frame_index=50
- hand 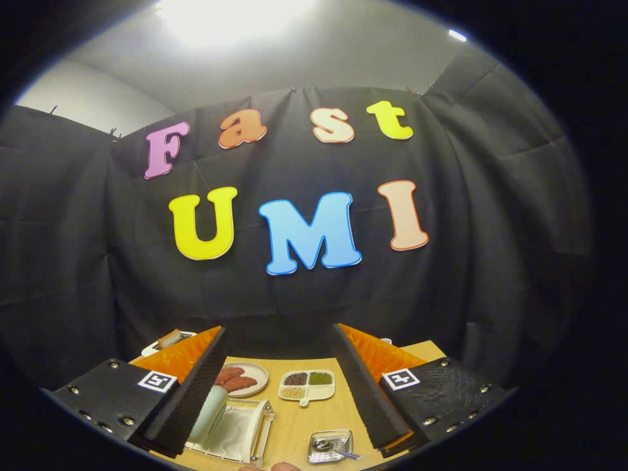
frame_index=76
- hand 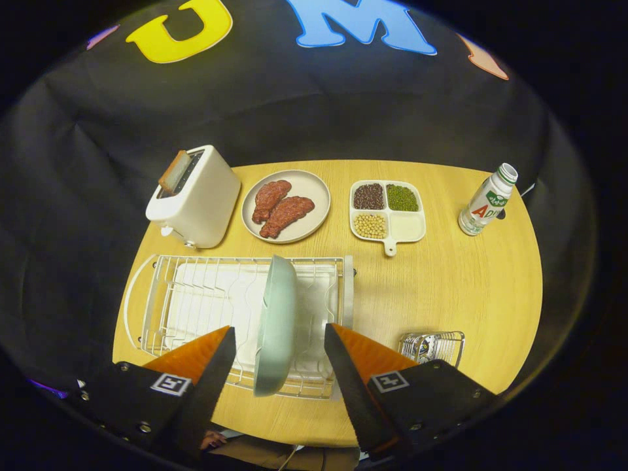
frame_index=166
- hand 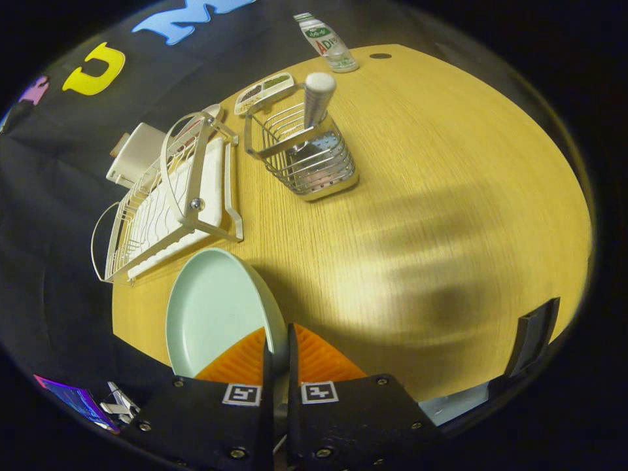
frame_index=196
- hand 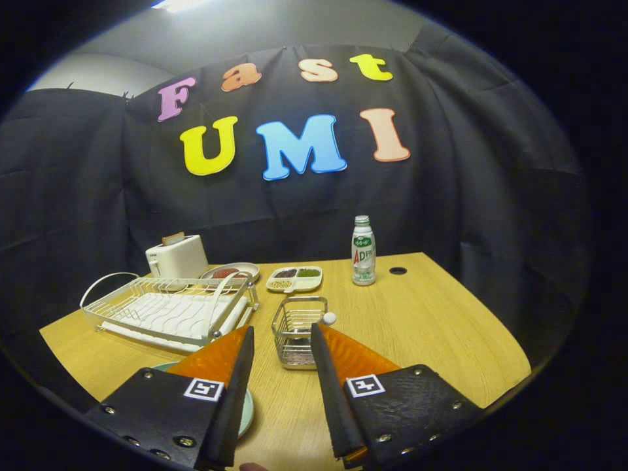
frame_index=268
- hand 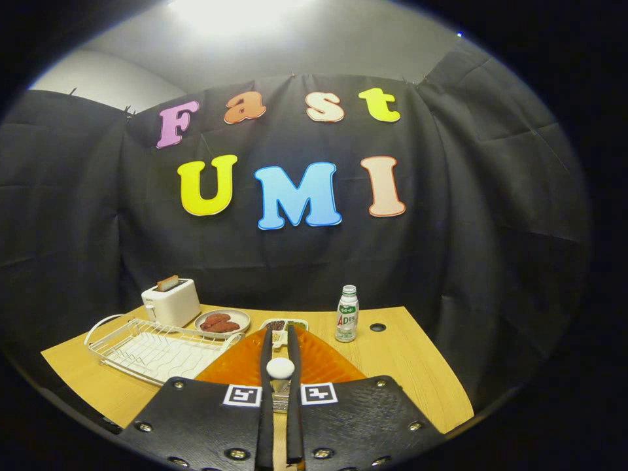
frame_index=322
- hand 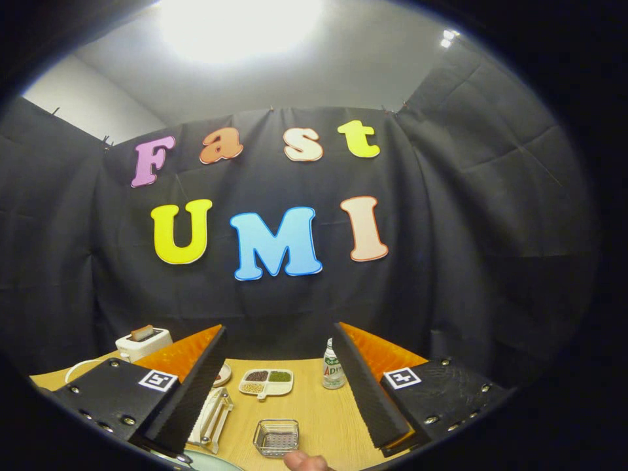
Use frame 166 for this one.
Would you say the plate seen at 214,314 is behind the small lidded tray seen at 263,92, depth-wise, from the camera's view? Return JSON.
{"answer": false}
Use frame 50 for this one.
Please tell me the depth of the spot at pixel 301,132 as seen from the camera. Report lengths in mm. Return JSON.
{"answer_mm": 760}
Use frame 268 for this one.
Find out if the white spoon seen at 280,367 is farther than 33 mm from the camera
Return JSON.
{"answer": true}
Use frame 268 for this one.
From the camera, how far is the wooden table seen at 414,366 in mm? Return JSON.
{"answer_mm": 385}
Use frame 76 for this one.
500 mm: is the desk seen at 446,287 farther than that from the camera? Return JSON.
{"answer": false}
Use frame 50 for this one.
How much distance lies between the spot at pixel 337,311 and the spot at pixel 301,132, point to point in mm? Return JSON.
{"answer_mm": 801}
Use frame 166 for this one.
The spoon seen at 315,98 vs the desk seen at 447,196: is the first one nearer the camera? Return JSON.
{"answer": true}
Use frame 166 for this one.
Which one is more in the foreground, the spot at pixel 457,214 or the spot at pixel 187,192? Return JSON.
{"answer": "spot at pixel 457,214"}
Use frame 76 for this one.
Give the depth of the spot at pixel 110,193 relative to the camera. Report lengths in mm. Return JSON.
{"answer_mm": 562}
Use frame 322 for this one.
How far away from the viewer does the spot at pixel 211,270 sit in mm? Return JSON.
{"answer_mm": 753}
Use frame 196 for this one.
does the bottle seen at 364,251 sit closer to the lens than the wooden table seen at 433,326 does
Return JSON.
{"answer": false}
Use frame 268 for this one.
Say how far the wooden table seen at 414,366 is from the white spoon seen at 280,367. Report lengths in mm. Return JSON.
{"answer_mm": 506}
